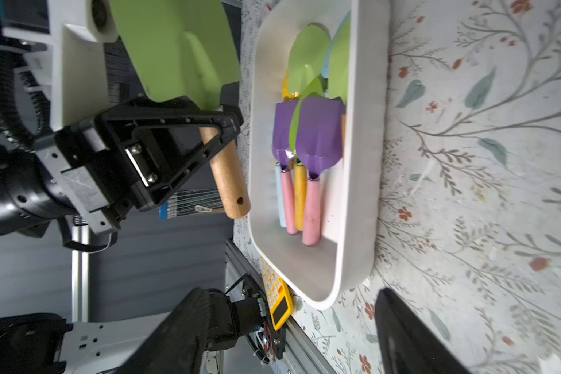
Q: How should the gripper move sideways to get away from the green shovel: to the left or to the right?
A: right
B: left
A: A
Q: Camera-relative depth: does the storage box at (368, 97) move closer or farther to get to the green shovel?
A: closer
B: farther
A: A
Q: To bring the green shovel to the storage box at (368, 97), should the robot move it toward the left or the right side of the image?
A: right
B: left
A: A
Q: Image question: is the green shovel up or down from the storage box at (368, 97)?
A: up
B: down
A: A
